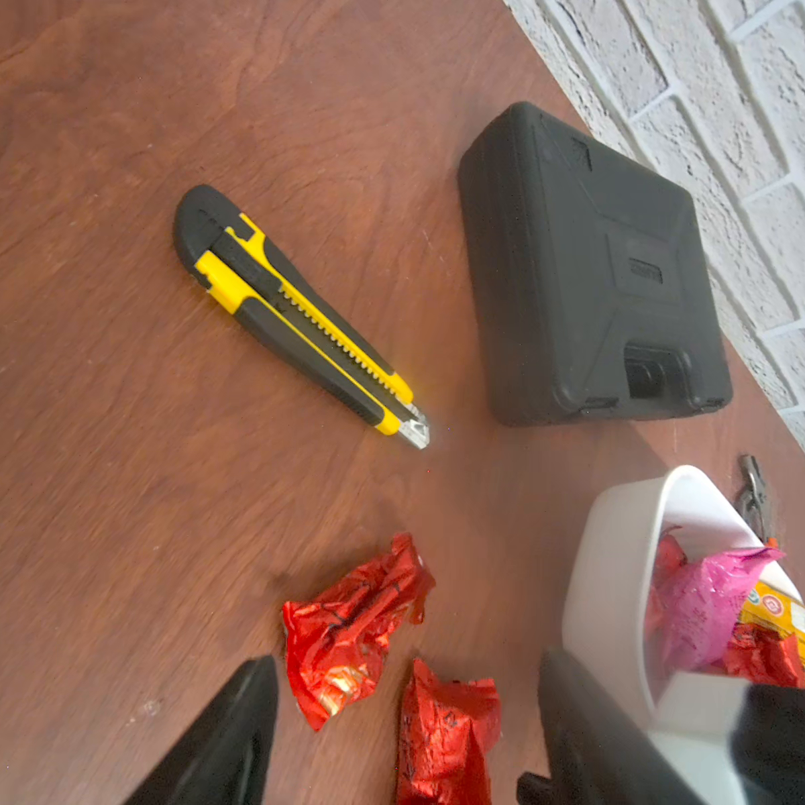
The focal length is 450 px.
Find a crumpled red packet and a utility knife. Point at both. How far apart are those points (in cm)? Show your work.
Crumpled red packet: pixel (352, 626), depth ≈ 20.5 cm
Utility knife: pixel (296, 314), depth ≈ 22.5 cm
Gap in the image plane ≈ 14.0 cm
Depth gap = 22.5 − 20.5 = 2.0 cm
Straight-line distance = √(gap in the image plane² + depth gap²) = √(14.0² + 2.0²) = 14.1 cm
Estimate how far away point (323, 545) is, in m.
0.227
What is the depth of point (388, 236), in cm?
28.4
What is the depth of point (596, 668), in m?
0.278
